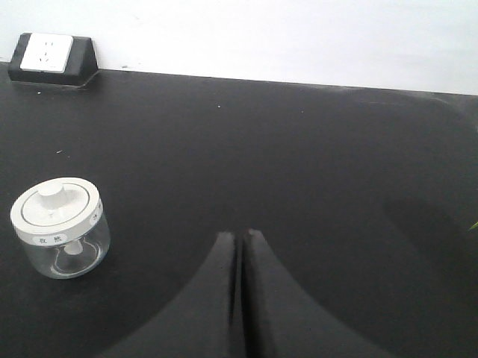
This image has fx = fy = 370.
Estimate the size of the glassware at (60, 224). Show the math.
Physical size: about 10.4 cm
Endpoints: (46, 180), (78, 276)
Size in the image = sqrt((78 - 46)^2 + (276 - 180)^2) = 101 px
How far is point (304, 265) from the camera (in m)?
0.412
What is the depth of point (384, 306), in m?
0.375
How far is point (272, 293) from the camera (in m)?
0.081
